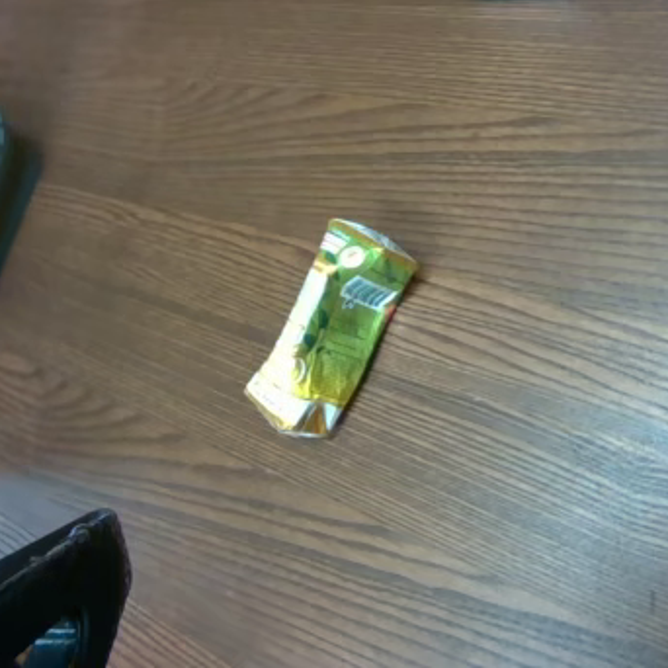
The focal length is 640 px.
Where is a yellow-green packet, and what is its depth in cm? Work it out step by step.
Pixel: (303, 383)
Opposite edges: (279, 431), (378, 236)
Size in the image = sqrt((378 - 279)^2 + (431 - 236)^2) = 219 px
True size: about 13.4 cm
Distance = focal length * true size / size in the image = 640 * 13.4 / 219 = 39.2 cm
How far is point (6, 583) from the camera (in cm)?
7.0
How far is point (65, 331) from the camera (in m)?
0.553
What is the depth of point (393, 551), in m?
0.388
